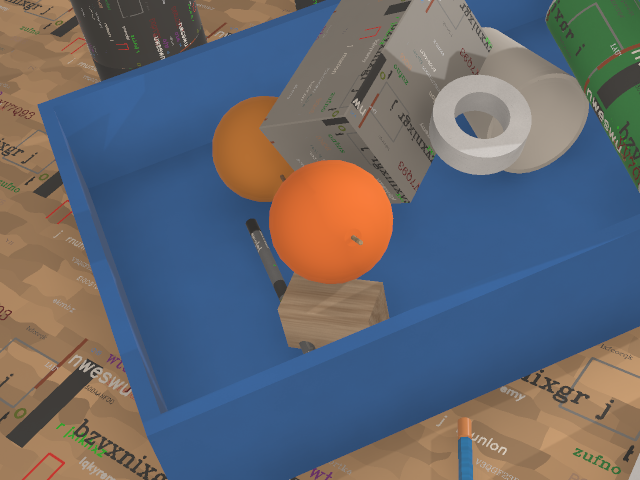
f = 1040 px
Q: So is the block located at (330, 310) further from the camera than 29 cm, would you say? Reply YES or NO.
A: YES.
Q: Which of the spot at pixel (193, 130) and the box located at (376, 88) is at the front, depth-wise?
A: The box located at (376, 88).
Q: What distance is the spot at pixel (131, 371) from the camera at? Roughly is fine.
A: 50 cm.
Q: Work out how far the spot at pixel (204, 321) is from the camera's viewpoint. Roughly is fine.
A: 62 cm.
